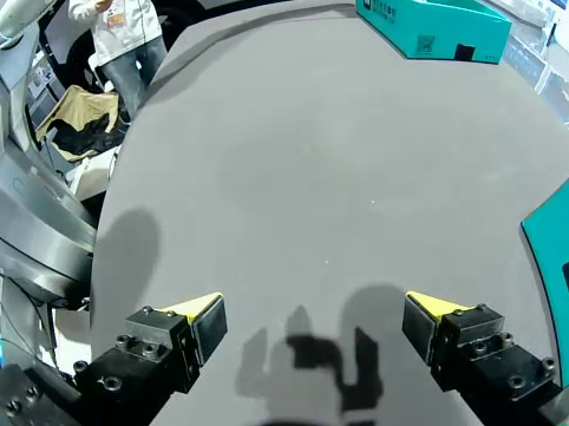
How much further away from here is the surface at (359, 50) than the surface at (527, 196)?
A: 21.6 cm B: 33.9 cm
A: 21.6 cm
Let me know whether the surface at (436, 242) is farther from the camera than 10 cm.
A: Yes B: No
A: Yes
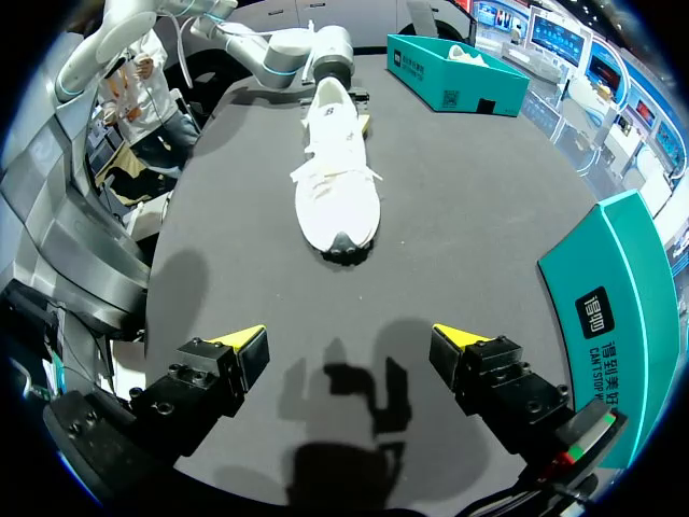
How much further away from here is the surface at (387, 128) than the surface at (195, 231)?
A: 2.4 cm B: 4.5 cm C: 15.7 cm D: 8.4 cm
D: 8.4 cm
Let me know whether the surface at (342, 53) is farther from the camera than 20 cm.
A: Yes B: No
A: Yes
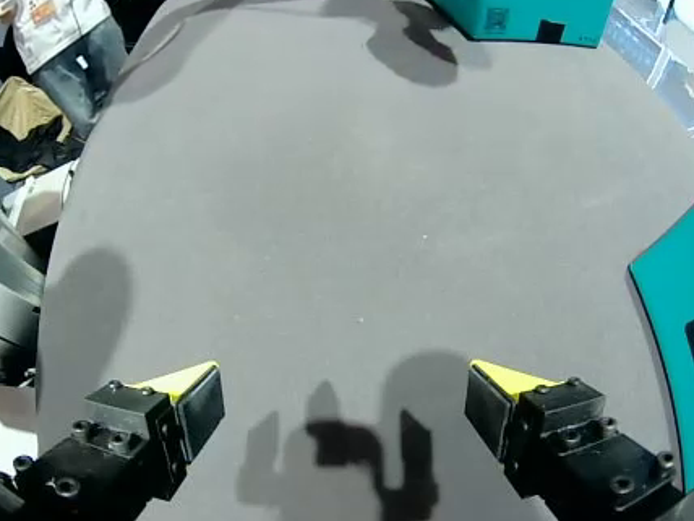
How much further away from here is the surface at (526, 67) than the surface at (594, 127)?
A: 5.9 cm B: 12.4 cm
A: 5.9 cm
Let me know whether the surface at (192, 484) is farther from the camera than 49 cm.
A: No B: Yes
A: No
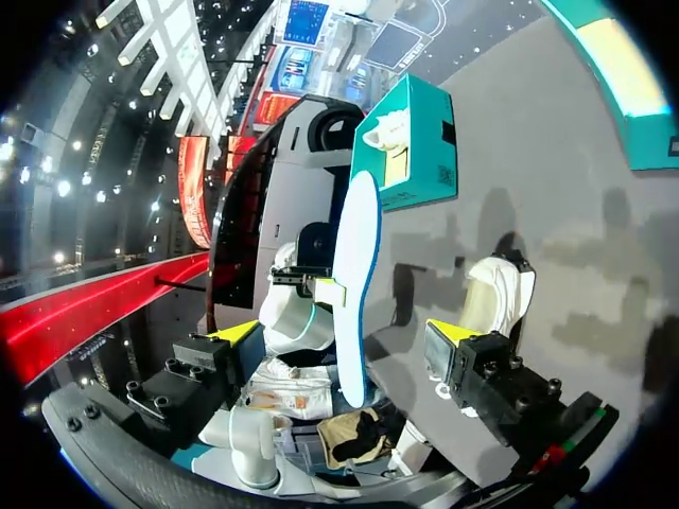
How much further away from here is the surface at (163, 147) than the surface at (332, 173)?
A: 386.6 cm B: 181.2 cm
B: 181.2 cm
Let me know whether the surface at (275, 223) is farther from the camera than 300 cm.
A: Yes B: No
B: No
